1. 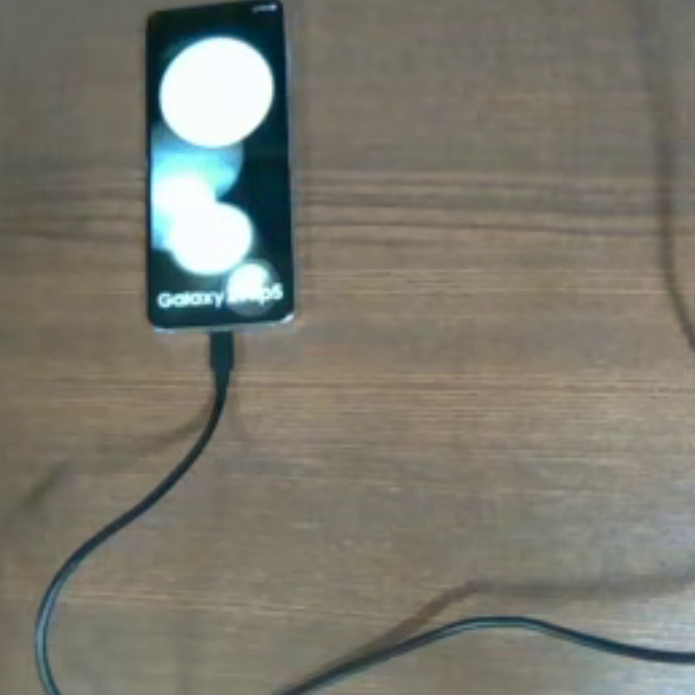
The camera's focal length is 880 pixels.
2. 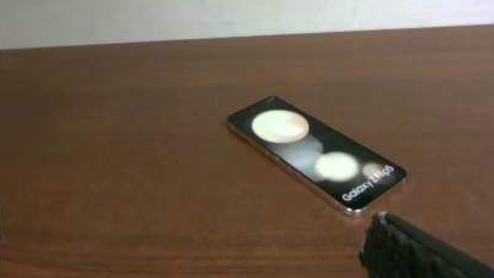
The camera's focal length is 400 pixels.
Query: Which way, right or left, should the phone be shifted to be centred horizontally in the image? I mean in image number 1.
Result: right
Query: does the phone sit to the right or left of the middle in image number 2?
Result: right
